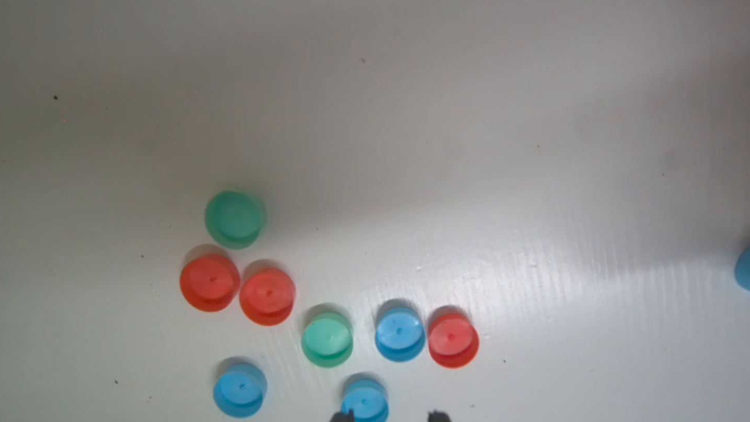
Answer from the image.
> In the real world, how wide is the red cap at <210, 277>, in metres?
0.03 m.
> I want to know how far the red cap at <210, 277> is from the camera. [metres]
0.17 m.
